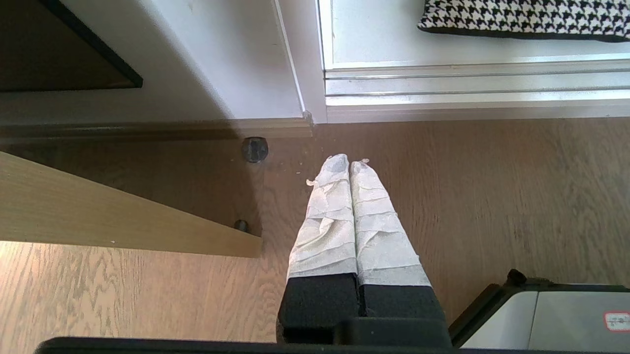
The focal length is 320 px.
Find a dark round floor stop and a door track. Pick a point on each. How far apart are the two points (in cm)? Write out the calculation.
Dark round floor stop: at (255, 149), depth ≈ 74.9 cm
Door track: at (472, 81), depth ≈ 68.5 cm
Offset across the image ≈ 49.8 cm
Depth offset = 74.9 - 68.5 = 6.4 cm
Distance = sqrt(offset across the image^2 + depth offset^2) = sqrt(49.8^2 + 6.4^2) = 50.2 cm
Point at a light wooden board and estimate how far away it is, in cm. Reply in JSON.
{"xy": [112, 211], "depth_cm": 23.7}
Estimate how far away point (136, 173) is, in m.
0.760
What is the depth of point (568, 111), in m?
0.702
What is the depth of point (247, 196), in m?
0.727
